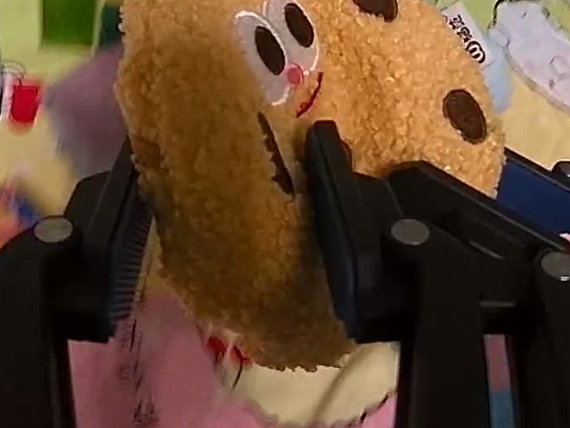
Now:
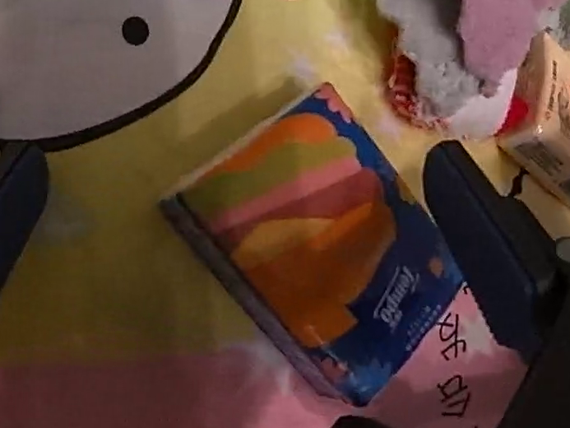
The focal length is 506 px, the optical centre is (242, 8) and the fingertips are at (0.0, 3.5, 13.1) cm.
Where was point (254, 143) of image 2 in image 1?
out of view
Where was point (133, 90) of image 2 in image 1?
out of view
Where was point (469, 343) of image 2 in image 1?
[143, 344]
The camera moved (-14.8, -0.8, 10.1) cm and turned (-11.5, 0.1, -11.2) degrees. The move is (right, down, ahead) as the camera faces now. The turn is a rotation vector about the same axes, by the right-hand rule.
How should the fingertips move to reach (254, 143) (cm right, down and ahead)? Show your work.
In image 1: out of view, so can't triangulate
Estimated depth ≈ 11.8 cm
Right of the camera = (x - centre x) × depth / focal length = (254 - 242) × 11.8 / 506 = 0.3 cm
Down from the camera = (y - centre y) × depth / focal length = (143 - 8) × 11.8 / 506 = 3.1 cm
Offset = (right, down, depth) - fingertips = (0.3, 3.1, 11.8) - (0.0, 3.5, 13.1) = (0.3, -0.4, -1.3) cm
Between the fingers? yes
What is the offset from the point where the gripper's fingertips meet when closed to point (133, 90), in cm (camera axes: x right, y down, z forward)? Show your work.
In image 1: out of view, so can't triangulate
Estimated depth ≈ 13.4 cm
Right of the camera = (x - centre x) × depth / focal length = (133 - 242) × 13.4 / 506 = -2.9 cm
Down from the camera = (y - centre y) × depth / focal length = (90 - 8) × 13.4 / 506 = 2.2 cm
Offset = (right, down, depth) - fingertips = (-2.9, 2.2, 13.4) - (0.0, 3.5, 13.1) = (-2.9, -1.3, 0.3) cm
Between the fingers? maybe
